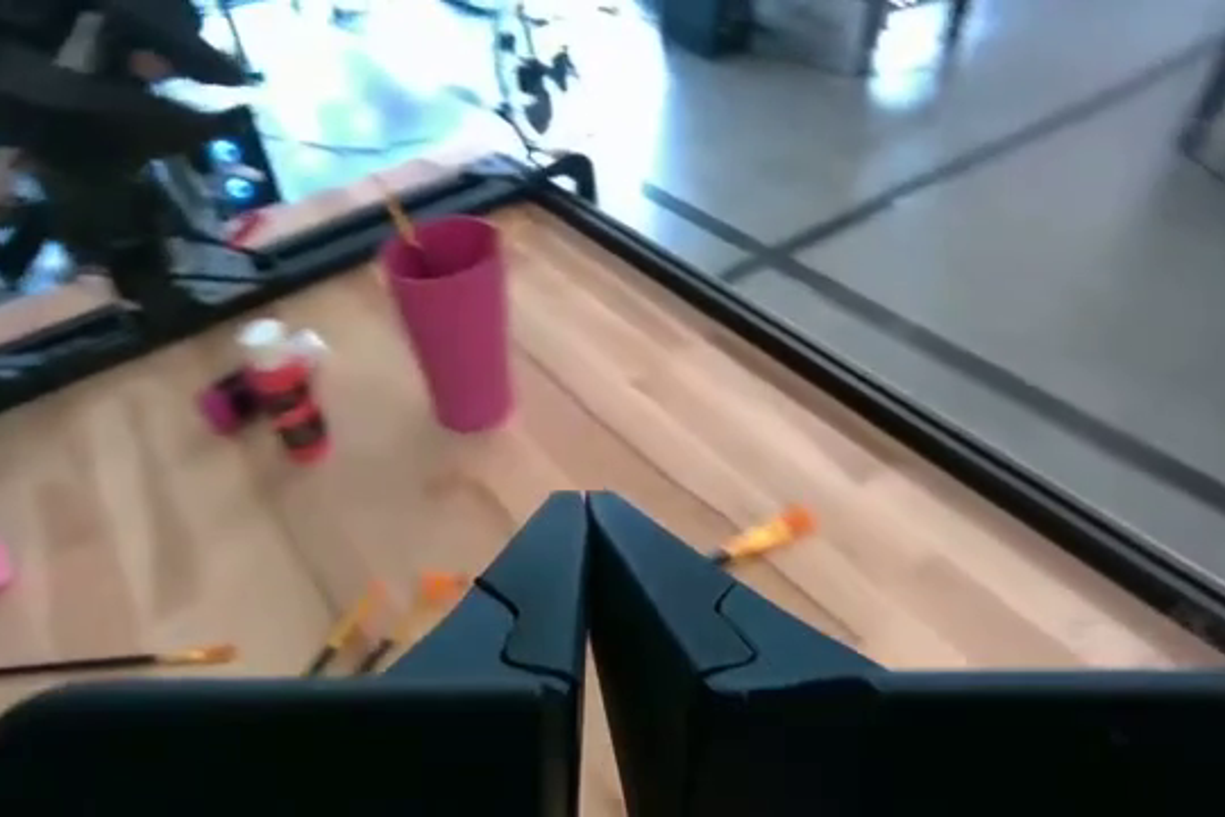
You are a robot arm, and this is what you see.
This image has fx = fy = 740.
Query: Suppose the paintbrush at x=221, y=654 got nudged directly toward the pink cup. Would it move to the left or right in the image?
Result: right
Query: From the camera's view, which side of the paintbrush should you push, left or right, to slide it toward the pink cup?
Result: left
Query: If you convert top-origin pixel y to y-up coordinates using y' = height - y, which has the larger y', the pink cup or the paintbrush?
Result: the pink cup
